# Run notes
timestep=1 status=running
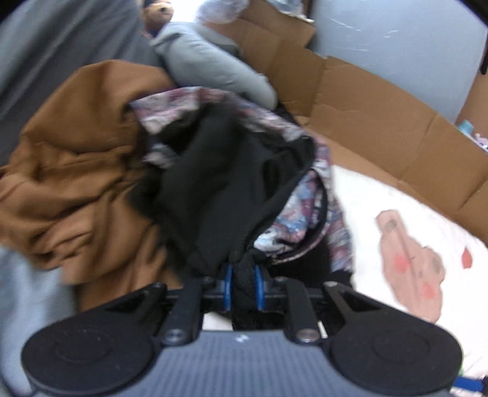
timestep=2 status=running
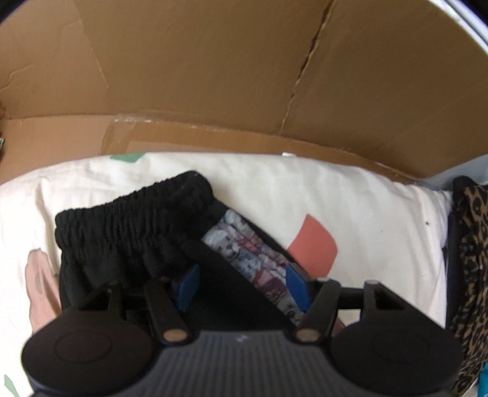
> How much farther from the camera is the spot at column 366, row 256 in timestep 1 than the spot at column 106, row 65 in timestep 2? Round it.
17 cm
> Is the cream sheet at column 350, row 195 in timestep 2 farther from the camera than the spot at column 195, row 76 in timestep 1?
no
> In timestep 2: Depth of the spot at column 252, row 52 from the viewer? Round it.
about 15 cm
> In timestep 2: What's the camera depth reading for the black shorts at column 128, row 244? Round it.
about 14 cm
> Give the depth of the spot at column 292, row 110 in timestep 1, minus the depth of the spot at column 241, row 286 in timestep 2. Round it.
48 cm
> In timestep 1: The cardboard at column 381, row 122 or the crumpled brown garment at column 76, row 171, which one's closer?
the crumpled brown garment
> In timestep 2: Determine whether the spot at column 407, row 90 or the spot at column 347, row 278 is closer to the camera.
the spot at column 407, row 90
